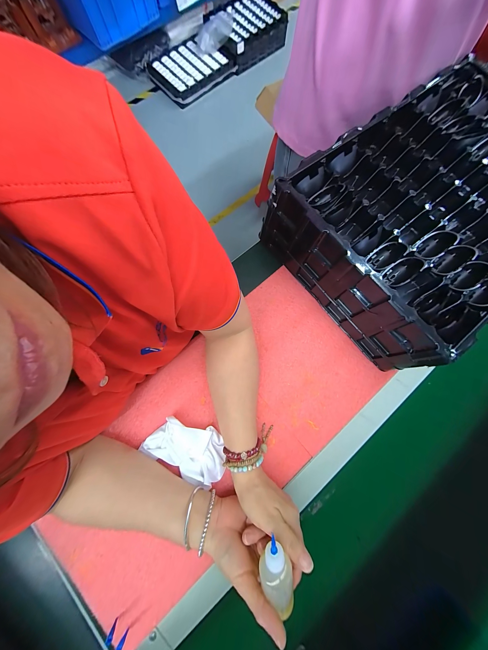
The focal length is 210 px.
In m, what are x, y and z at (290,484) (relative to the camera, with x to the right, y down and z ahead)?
(0.070, 0.237, 0.313)

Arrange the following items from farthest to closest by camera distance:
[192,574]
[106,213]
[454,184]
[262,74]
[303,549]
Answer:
[262,74], [454,184], [192,574], [303,549], [106,213]

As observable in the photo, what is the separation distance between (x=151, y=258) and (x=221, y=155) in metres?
1.854

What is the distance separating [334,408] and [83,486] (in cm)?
36.3

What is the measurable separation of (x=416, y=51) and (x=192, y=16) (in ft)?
5.499

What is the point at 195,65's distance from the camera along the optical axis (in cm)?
125.8

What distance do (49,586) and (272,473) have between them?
344 mm

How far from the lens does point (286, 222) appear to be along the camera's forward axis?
0.328 meters

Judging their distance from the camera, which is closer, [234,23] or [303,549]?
[303,549]

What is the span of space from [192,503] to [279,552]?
0.126 m

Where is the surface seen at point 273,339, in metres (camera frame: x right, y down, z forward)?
(0.051, 0.026, 0.370)

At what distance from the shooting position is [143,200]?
0.110 meters

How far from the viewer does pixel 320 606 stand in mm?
407

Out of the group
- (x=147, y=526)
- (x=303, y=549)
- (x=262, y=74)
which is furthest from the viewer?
(x=262, y=74)

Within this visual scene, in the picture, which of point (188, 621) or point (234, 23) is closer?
point (188, 621)

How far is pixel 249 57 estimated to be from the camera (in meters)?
1.300

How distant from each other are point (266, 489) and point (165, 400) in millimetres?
193

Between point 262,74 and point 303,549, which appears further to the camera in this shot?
point 262,74

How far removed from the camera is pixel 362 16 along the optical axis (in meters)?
0.321

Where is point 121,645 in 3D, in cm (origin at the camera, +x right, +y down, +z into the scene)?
(-15.4, 40.2, 26.5)

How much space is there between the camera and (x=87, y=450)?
11.17 inches

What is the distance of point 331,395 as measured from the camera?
1.153ft

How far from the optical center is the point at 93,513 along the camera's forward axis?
259 millimetres
